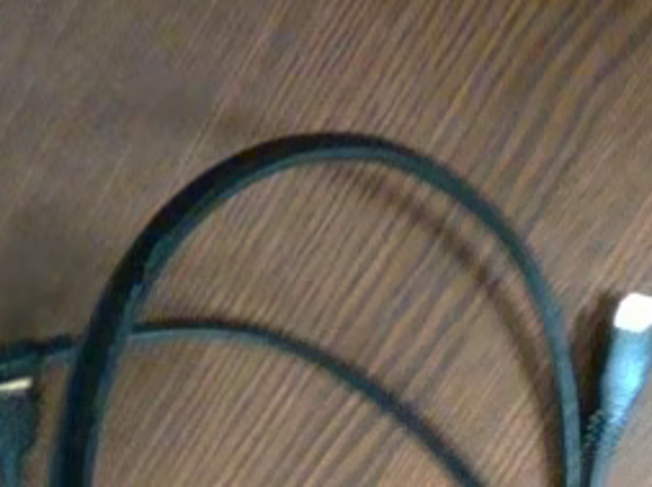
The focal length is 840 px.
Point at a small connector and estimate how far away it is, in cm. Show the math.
Pixel: (630, 349)
Edge pixels: (612, 430), (642, 294)
Size in the image = √((642 − 612)² + (430 − 294)²) = 139 px
Real size ≈ 4.1 cm
Distance from the camera = focal length × real size ÷ size in the image = 840 × 4.1 ÷ 139 = 24.8 cm
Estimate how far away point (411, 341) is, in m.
0.250
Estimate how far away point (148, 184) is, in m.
0.247
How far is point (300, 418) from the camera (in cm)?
25.2
